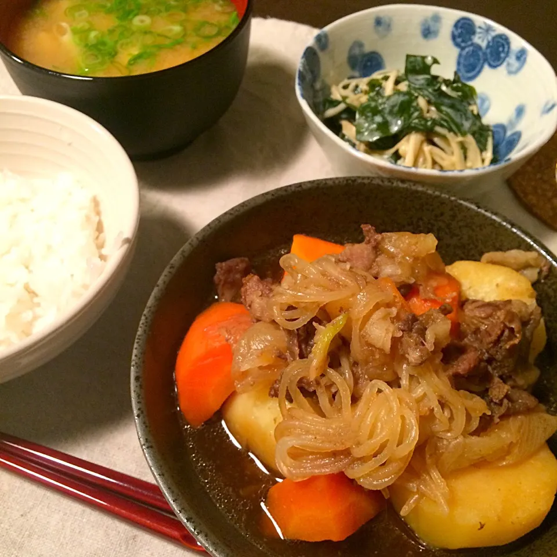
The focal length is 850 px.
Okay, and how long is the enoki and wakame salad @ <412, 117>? 0.08 metres
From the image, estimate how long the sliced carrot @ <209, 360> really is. 0.05 metres
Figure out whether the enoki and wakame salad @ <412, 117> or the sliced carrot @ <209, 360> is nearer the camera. the sliced carrot
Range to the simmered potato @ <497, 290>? 0.32 metres
